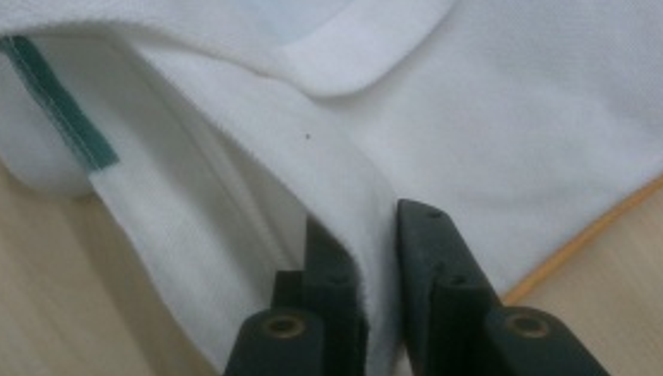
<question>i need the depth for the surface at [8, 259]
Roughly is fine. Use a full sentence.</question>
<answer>The distance between the camera and the surface at [8, 259] comes out to 135 mm.</answer>
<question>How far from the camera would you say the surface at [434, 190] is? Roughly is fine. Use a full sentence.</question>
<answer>From the lens, the surface at [434, 190] is about 154 mm away.</answer>
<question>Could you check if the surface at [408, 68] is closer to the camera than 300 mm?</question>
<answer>yes</answer>
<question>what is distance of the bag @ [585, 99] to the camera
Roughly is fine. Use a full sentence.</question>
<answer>The estimated depth of the bag @ [585, 99] from the camera is 166 mm.</answer>
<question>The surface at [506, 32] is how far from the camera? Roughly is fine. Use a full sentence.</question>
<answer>The camera sees the surface at [506, 32] at a depth of 170 mm.</answer>
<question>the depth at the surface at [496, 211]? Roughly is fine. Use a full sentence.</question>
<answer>The scene depth at the surface at [496, 211] is 152 mm.</answer>
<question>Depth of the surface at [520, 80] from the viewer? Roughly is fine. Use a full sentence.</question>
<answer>The surface at [520, 80] appears at a camera distance of 167 mm.</answer>
